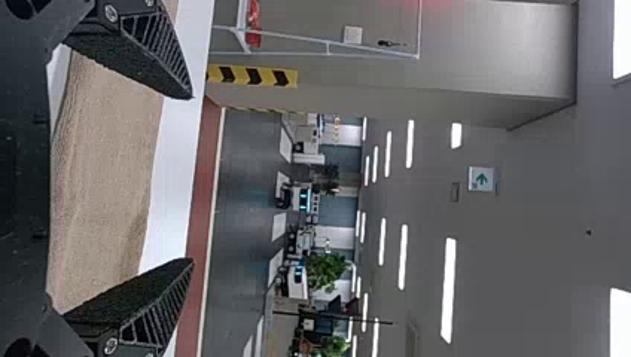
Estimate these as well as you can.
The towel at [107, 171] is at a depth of 15 inches.
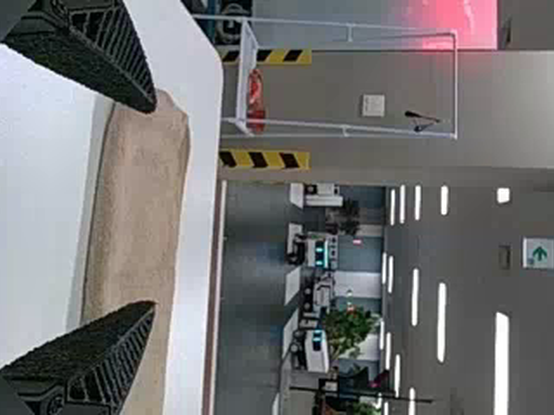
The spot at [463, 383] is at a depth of 194 inches.
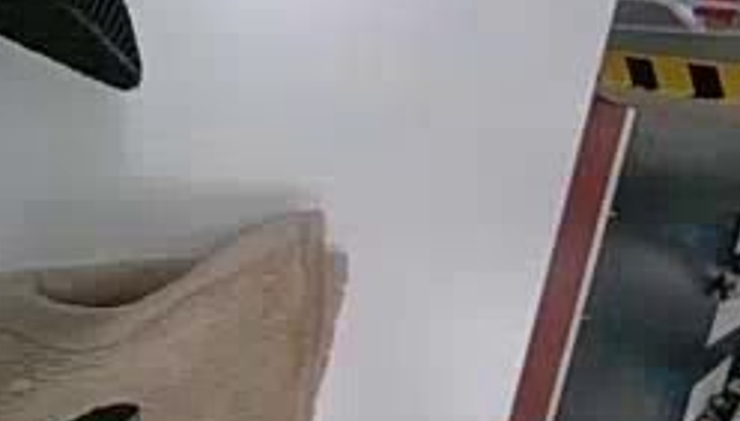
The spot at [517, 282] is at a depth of 20 inches.
